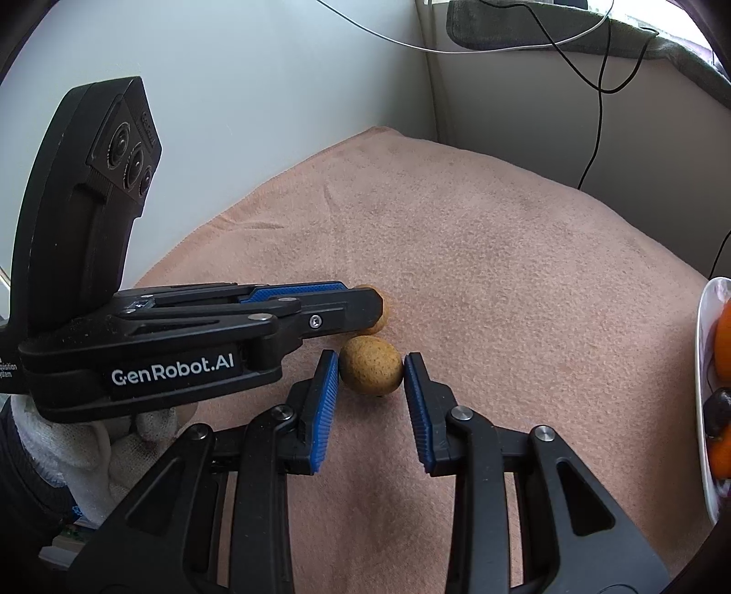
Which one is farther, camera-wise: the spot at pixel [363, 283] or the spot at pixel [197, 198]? The spot at pixel [197, 198].
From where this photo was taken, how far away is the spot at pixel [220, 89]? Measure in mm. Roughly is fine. 195 mm.
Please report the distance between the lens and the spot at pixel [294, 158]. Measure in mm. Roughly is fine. 299 mm.
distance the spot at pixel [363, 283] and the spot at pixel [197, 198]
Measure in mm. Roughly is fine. 206 mm.
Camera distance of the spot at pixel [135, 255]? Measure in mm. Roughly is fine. 215 mm.
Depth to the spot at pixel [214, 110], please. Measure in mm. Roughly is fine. 204 mm.
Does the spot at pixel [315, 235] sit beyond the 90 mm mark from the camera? Yes.
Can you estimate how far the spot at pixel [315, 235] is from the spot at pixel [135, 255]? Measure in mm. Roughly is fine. 198 mm.
